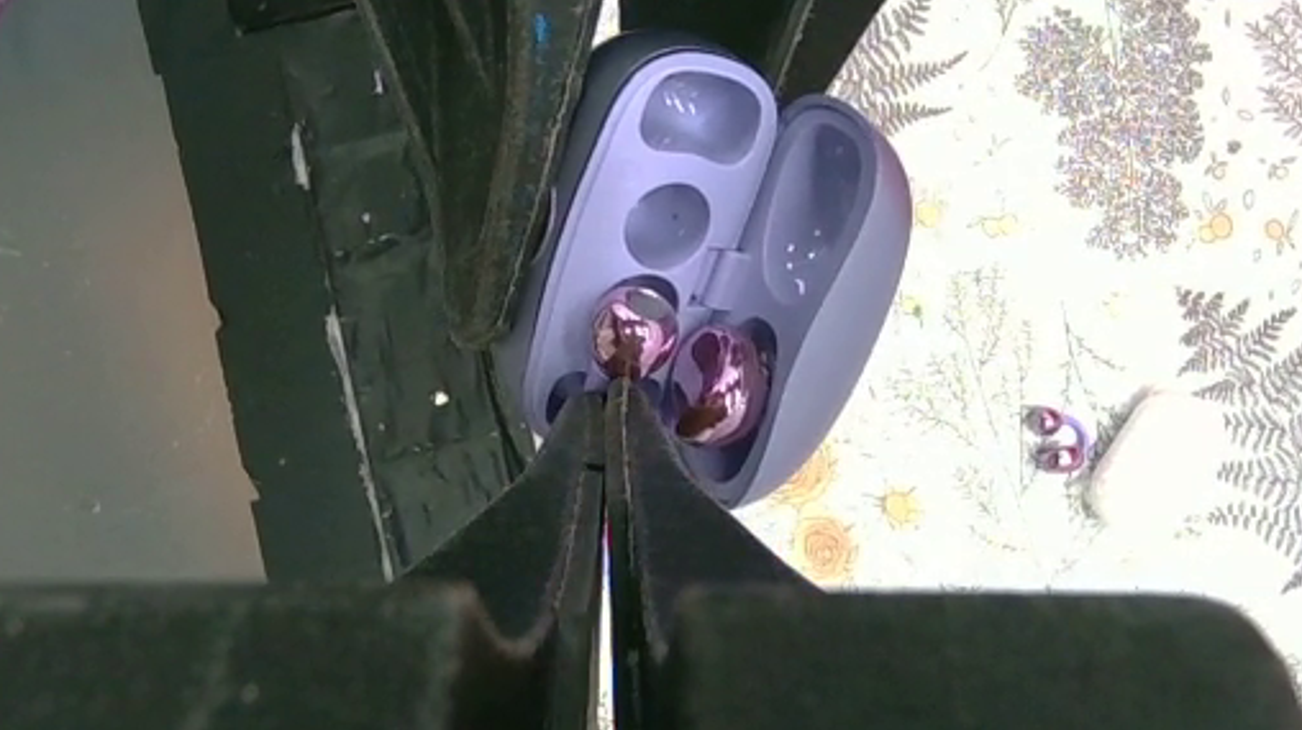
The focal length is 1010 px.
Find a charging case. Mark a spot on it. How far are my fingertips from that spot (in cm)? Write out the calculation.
Where the fingertips would meet: at (609, 409), depth: about 14.9 cm
Charging case: at (767, 216), depth: about 14.7 cm
Forward = object depth - fingertip depth = 14.7 - 14.9 = -0.2 cm
Right of the fingertips: about 2.3 cm
Down from the fingertips: about -2.8 cm
Distance = sqrt(forward^2 + right^2 + down^2) = sqrt((-0.2)^2 + 2.3^2 + (-2.8)^2) = 3.6 cm
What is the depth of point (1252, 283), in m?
0.450
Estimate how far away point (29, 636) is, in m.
0.034
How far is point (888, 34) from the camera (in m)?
0.464
